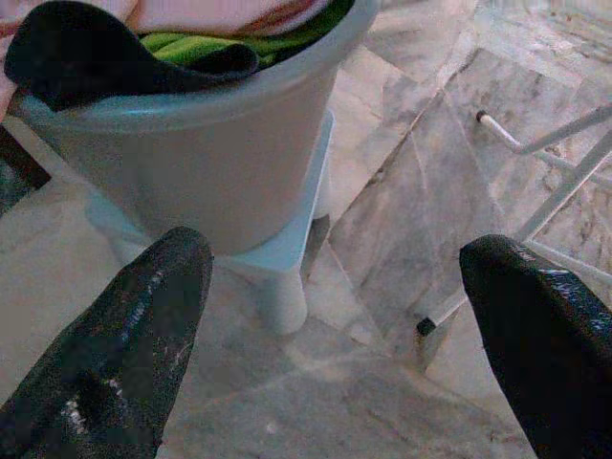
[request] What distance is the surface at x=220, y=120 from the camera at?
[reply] It's 199 mm away.
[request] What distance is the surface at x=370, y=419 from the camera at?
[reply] It's 648 mm away.
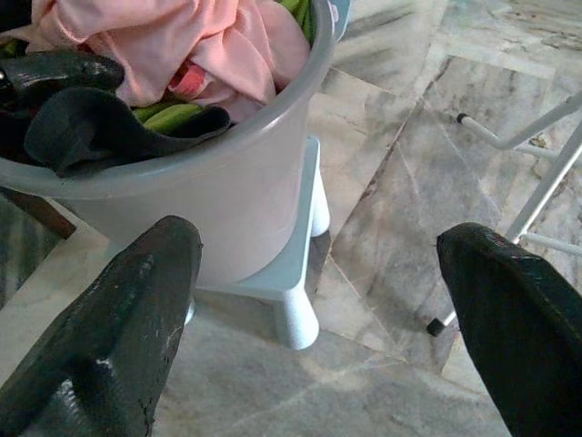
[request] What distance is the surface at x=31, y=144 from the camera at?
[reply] It's 174 mm away.
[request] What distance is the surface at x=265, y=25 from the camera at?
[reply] It's 257 mm away.
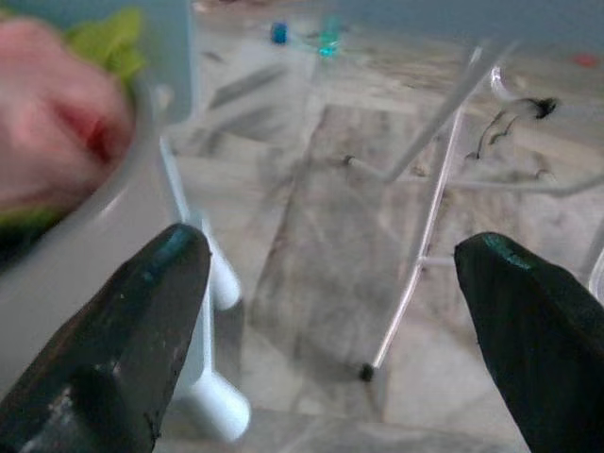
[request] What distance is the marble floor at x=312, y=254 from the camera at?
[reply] It's 875 mm away.
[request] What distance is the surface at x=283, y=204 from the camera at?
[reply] It's 951 mm away.
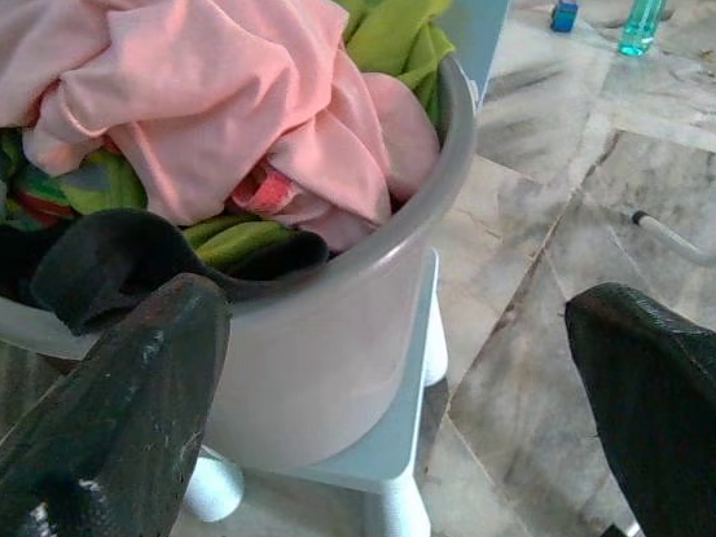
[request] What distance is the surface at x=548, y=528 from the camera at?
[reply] It's 659 mm away.
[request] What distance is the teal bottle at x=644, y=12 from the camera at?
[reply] It's 1154 mm away.
